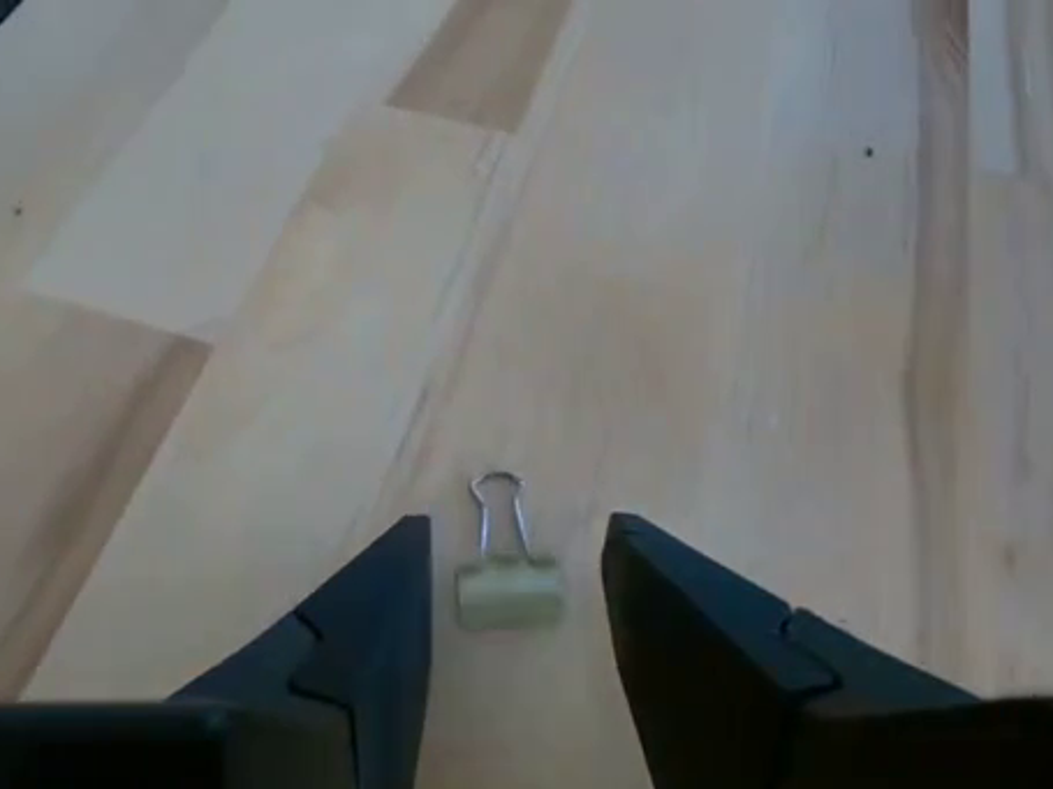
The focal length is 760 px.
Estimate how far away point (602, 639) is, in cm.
11.2
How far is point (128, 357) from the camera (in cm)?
13.6
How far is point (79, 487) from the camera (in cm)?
12.5
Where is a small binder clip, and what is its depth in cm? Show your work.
Position in the image: (507, 595)
Endpoints: (509, 473), (509, 628)
Span in pixels = 628 - 473 = 155 px
True span ≈ 2.5 cm
Distance = focal length * true span / span in pixels = 760 * 2.5 / 155 = 12.3 cm
